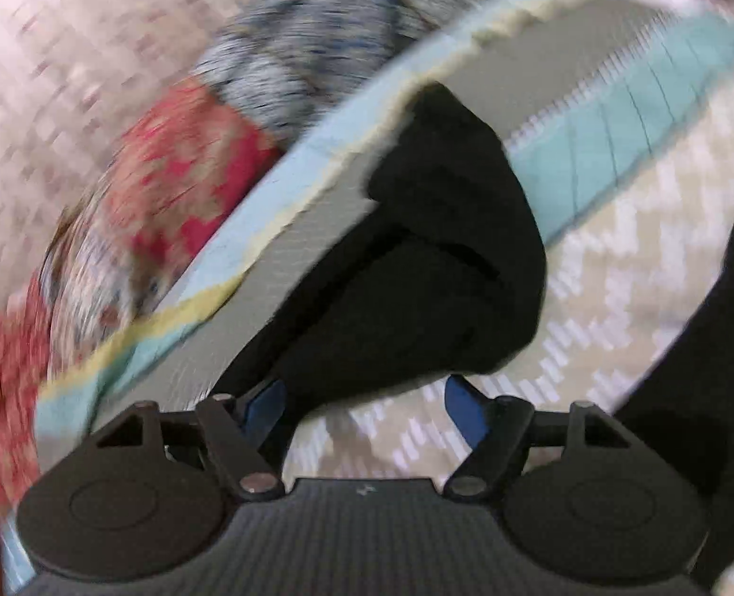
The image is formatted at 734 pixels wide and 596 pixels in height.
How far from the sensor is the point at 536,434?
0.247 feet

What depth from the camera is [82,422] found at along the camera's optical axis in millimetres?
372

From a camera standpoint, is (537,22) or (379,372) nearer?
(379,372)

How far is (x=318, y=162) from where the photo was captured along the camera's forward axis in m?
0.308

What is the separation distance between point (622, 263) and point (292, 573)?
5.81 inches

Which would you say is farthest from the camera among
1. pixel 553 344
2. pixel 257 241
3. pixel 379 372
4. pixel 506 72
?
pixel 257 241

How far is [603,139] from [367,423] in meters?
0.191

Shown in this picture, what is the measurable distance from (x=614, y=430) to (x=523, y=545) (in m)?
0.044

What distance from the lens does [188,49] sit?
721 mm

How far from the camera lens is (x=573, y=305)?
12.2cm

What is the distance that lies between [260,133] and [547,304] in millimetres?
360

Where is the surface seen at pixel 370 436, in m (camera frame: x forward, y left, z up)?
(0.148, -0.001, -0.061)

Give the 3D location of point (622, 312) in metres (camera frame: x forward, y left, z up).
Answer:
(0.108, -0.096, -0.005)

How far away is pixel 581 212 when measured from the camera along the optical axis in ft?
0.453

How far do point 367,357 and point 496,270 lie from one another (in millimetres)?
66

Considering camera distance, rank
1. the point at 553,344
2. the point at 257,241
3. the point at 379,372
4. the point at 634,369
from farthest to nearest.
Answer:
1. the point at 257,241
2. the point at 379,372
3. the point at 553,344
4. the point at 634,369

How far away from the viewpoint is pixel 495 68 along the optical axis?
0.237 m

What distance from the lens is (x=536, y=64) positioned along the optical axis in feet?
0.692

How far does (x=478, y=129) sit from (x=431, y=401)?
0.151m

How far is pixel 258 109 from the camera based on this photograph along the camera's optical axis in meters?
0.354

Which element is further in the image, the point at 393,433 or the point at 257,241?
the point at 257,241

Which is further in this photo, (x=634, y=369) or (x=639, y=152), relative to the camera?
(x=639, y=152)

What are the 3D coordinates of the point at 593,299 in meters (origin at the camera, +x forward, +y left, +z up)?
(0.118, -0.088, 0.000)
